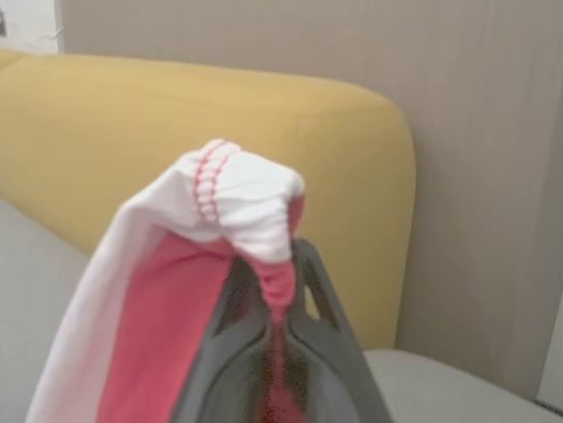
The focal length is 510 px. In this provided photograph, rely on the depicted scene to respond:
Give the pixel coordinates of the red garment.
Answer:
(128, 398)

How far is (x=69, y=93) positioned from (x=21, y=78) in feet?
0.931

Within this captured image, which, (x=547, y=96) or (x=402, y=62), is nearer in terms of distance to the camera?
(x=547, y=96)

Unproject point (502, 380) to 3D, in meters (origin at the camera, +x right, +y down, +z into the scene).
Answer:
(0.354, 0.271, 0.823)

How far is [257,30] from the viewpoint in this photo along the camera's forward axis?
3.423ft

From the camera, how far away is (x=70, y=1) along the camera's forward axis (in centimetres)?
157.8

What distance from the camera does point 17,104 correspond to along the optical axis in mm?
1213

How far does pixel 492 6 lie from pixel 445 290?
44.1cm

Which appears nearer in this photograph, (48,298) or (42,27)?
(48,298)

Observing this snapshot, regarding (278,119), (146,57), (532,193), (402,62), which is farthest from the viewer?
(146,57)

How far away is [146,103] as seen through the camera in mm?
850

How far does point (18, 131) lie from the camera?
1.230 meters

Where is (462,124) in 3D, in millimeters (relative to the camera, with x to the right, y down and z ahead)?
(274, -132, 780)

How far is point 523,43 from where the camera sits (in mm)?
694

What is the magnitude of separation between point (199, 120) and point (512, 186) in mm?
465

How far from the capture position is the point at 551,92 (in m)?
0.684

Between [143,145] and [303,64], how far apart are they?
0.346 metres

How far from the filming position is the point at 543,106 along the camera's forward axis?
27.36 inches
